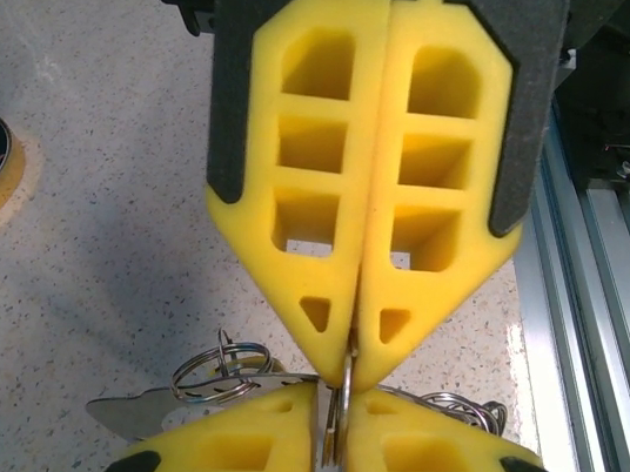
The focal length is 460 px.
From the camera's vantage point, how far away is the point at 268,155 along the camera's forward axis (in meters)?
0.07

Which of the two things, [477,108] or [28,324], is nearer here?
[477,108]

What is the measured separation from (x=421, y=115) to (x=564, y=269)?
0.30 meters

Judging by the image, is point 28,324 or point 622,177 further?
point 622,177

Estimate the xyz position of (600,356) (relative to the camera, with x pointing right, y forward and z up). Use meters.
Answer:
(0.174, 0.273, -0.074)

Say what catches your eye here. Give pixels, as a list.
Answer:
- thin metal keyring (347, 392)
- flat metal blade (136, 410)

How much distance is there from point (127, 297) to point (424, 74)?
289mm

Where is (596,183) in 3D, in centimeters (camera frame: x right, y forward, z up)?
(21.4, 34.2, 4.0)

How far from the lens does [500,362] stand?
0.894 feet

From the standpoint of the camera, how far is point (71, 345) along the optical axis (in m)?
0.29

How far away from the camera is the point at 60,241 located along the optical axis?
0.34m

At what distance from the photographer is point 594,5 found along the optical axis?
0.09 metres

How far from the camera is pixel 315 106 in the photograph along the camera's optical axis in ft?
0.22

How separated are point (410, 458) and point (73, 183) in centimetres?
38.2

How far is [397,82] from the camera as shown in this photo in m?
0.07

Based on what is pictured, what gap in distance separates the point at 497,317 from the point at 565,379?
0.05 metres

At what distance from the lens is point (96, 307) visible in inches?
12.22
